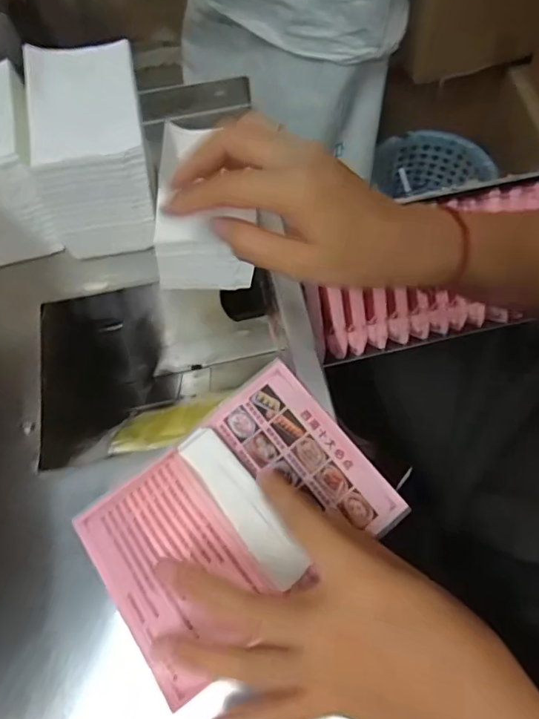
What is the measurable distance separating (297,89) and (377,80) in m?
0.13

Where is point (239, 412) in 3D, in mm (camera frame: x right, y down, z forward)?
(-20, 34, 317)

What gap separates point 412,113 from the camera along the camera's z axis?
1.06 m

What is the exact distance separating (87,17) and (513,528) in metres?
1.62

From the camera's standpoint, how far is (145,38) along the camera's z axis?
4.752ft

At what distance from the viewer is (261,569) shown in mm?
269

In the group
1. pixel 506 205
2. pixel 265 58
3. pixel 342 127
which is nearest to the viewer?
pixel 506 205

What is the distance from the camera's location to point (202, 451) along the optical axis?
30.2 cm

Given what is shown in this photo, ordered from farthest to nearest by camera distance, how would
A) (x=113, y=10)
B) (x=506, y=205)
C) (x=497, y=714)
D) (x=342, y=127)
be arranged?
(x=113, y=10) > (x=342, y=127) > (x=506, y=205) > (x=497, y=714)

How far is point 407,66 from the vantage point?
983 mm

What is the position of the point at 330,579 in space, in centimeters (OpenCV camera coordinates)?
(2.7, 9.9, 22.8)

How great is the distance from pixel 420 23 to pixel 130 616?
3.482 ft

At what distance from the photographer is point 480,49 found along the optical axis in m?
0.91

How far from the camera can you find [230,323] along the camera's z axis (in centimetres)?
50.1

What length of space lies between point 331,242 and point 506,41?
94.1 centimetres

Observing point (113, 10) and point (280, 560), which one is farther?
point (113, 10)

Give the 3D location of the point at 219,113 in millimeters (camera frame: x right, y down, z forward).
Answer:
(-46, -227, 434)

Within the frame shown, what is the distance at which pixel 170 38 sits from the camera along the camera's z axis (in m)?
1.46

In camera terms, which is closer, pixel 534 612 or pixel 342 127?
pixel 534 612

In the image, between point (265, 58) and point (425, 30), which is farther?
point (425, 30)

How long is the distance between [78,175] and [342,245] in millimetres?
171

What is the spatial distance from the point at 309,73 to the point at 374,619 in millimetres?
762

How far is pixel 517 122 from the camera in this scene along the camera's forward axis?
1.07m
